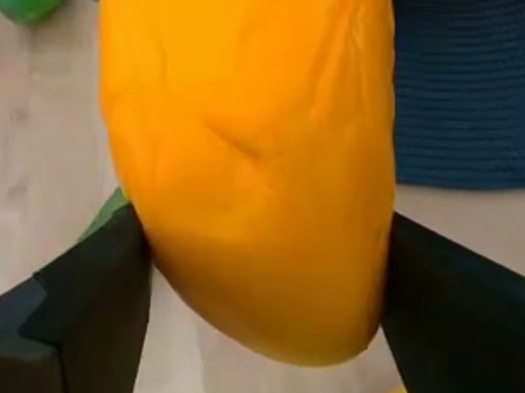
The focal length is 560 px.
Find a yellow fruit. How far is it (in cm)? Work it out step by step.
Position in the image: (247, 12)
Edges: (102, 98), (393, 95)
Size in pixels = √((393 - 102)² + (98 - 95)²) = 291 px
True size ≈ 4.8 cm
Distance from the camera = focal length · true size / size in pixels = 560 · 4.8 / 291 = 9.2 cm
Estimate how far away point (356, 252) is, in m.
0.09
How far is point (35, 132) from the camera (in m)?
0.34
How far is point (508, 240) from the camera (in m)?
0.23
